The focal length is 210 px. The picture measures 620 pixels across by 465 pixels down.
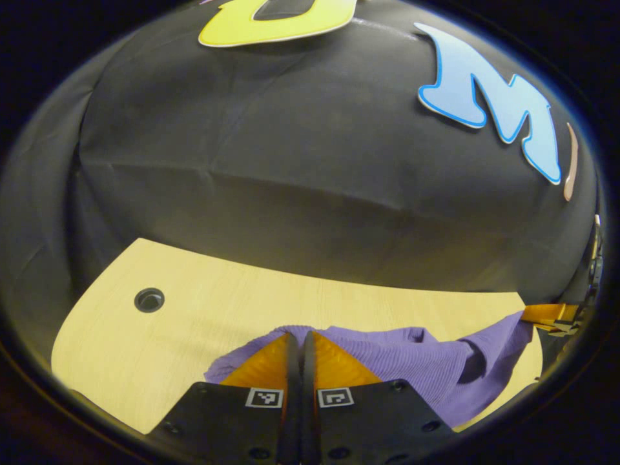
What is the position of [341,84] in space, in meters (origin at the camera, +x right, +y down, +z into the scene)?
(0.042, -0.205, 0.189)

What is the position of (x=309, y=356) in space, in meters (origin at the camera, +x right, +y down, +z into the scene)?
(0.001, 0.079, 0.097)

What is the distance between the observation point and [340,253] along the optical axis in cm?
35.2

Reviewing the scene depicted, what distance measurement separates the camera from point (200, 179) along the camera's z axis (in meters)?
0.301

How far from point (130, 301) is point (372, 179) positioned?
44.6 cm

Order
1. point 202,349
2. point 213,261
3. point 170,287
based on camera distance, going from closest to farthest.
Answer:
point 202,349 → point 170,287 → point 213,261

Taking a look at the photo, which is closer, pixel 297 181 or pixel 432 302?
pixel 297 181

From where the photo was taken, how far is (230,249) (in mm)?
376

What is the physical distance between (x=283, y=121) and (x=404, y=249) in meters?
0.297

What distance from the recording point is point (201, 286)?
1.037 feet

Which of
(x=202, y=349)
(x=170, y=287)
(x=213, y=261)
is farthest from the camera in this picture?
(x=213, y=261)

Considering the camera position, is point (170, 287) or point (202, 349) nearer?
point (202, 349)

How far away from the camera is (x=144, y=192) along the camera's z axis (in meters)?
0.329

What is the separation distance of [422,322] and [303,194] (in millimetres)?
349

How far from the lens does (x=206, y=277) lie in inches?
13.30

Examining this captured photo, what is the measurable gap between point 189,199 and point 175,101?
0.699 feet

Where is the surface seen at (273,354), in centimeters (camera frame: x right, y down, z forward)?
(-2.0, 7.9, 9.7)

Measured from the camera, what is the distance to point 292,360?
0.091 metres

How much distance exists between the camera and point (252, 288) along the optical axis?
34.2 centimetres

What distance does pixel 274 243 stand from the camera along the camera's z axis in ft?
1.159

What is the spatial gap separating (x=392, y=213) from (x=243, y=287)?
0.929 ft

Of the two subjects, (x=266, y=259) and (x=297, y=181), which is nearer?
(x=297, y=181)

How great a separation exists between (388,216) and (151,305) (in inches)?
16.33
